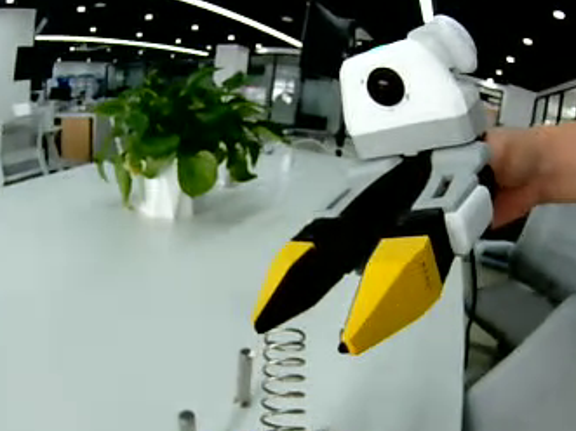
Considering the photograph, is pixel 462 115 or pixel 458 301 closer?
pixel 462 115

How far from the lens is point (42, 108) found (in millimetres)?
2549

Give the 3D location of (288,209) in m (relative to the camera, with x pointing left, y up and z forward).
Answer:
(0.000, 0.015, 0.870)

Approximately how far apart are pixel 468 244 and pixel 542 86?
7507 mm

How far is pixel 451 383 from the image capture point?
35.0cm

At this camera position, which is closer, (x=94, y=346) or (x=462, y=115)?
(x=462, y=115)

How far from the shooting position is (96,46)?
5.358 m

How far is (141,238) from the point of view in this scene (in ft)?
2.000

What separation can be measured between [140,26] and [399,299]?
6957 mm

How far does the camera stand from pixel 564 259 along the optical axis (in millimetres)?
1308

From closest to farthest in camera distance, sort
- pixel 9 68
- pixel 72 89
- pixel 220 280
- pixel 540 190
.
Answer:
pixel 540 190
pixel 220 280
pixel 9 68
pixel 72 89

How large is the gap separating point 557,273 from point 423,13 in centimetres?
456.8

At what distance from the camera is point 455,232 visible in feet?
0.492

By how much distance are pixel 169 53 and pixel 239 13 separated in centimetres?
142.6

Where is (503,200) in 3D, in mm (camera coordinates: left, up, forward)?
(-146, 16, 222)

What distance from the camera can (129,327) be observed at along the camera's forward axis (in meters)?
0.372

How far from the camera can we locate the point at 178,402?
28.2 cm

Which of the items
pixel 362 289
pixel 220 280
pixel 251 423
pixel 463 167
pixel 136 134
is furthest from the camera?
pixel 136 134

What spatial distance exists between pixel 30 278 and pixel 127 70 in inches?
253.95

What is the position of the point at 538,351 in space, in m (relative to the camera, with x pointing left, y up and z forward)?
(-0.236, -0.114, 0.268)

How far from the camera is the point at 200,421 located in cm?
26.6

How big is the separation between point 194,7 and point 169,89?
5.789m

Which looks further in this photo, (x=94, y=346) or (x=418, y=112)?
(x=94, y=346)
